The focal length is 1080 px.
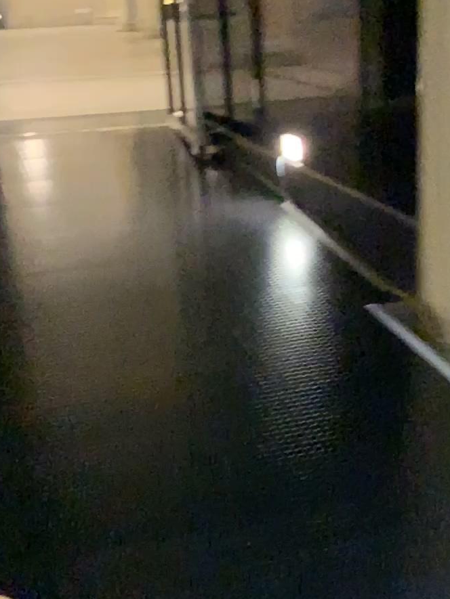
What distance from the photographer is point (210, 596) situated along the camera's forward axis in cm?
266

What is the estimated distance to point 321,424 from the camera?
3.48 metres

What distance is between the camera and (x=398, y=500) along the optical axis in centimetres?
304

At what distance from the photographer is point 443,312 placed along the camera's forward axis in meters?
4.42

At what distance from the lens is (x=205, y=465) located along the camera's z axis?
3283 mm

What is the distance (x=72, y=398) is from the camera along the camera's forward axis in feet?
12.4

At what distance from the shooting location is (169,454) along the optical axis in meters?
3.36

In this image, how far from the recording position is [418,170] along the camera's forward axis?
443 cm

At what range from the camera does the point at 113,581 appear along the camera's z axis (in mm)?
2750
